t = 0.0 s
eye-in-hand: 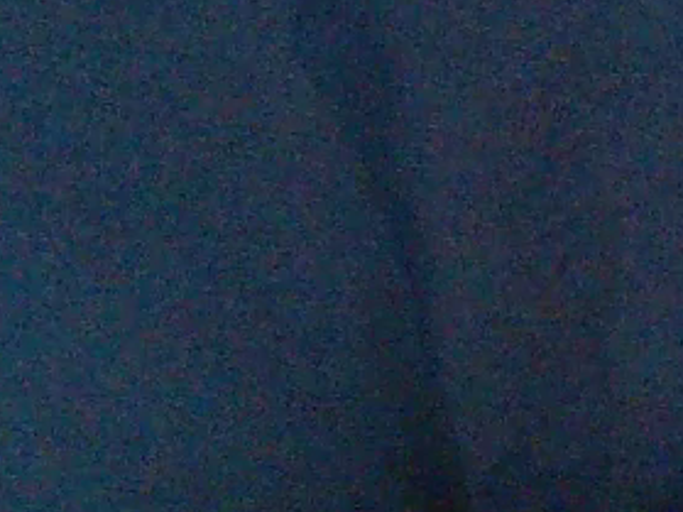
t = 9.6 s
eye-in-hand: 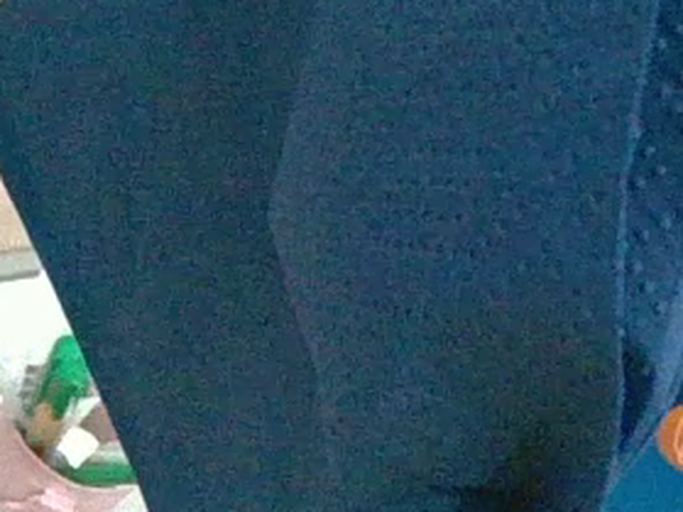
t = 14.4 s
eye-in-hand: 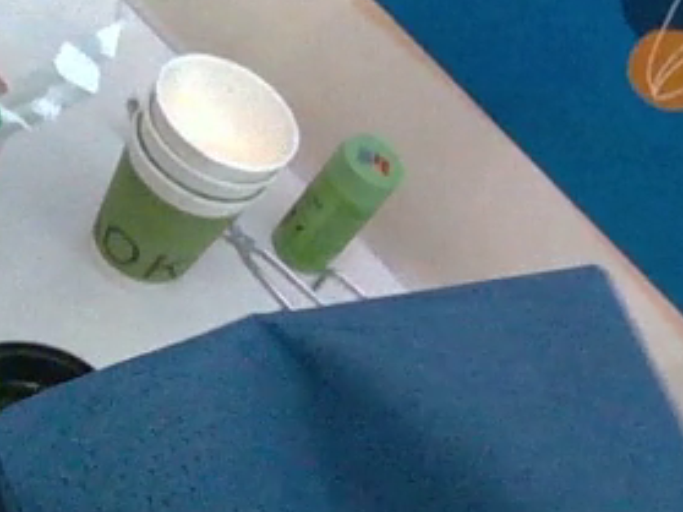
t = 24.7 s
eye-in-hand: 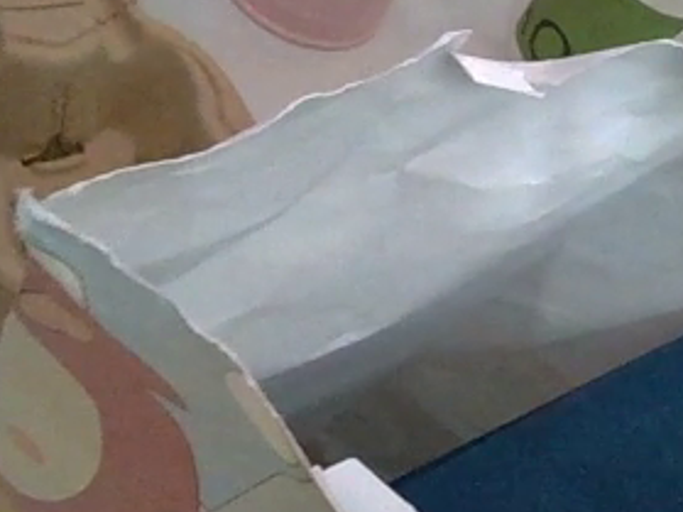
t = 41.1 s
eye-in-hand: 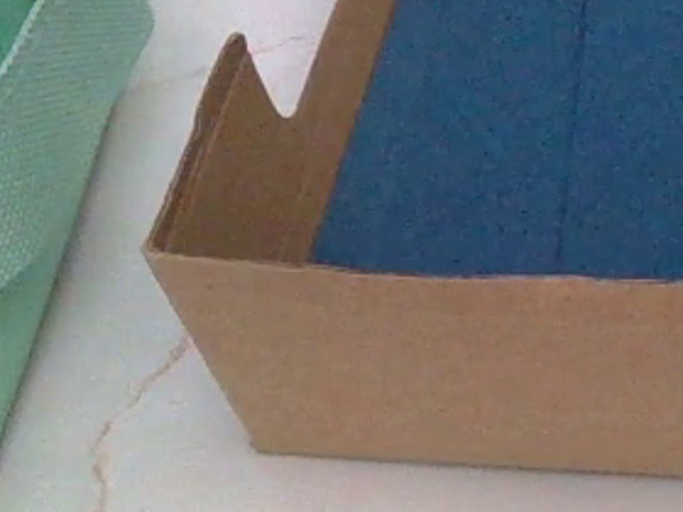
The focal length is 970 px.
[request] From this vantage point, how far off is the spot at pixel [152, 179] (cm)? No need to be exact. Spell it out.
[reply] twenty-five centimetres
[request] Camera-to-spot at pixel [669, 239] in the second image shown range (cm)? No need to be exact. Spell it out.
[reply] seven centimetres
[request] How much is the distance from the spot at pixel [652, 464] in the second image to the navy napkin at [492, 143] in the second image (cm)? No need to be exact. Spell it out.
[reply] seventy-eight centimetres
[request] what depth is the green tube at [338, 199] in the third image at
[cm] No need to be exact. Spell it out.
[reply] sixty-eight centimetres
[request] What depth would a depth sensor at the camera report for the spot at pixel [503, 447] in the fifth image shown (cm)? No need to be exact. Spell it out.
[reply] seventeen centimetres
